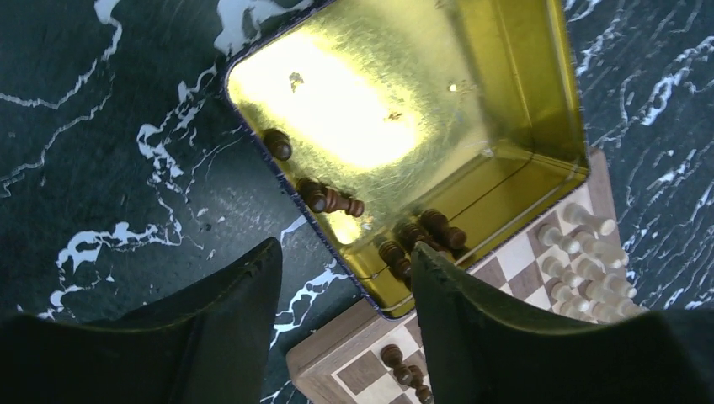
(1) What distance separates the gold tray located at <404, 109> from the camera in centimeters?
Solution: 23 cm.
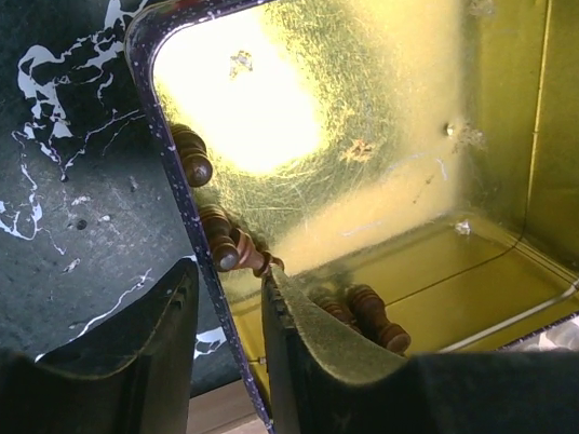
(2) What distance separates the open gold metal tin located at <433, 116> from the camera in centimeters?
Solution: 21 cm.
